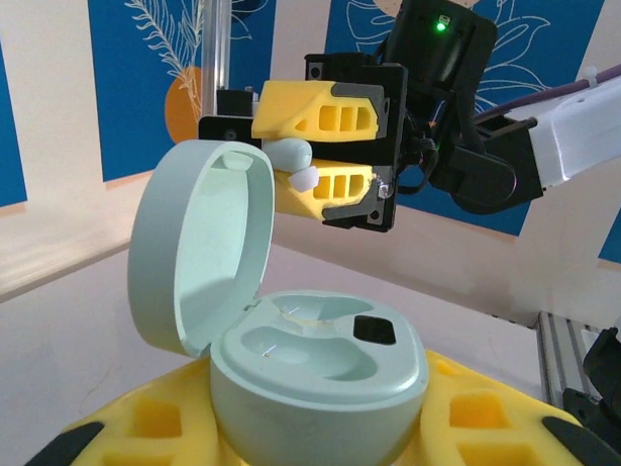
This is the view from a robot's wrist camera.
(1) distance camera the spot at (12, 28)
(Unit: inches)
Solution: 19.5 inches
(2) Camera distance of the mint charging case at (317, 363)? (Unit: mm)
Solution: 81 millimetres
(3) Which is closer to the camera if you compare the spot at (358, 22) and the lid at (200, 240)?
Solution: the lid at (200, 240)
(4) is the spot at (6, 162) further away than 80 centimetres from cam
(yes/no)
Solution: no
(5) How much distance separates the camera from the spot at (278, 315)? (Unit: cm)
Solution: 9.4 centimetres
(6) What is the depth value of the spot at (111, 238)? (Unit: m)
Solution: 0.723 metres
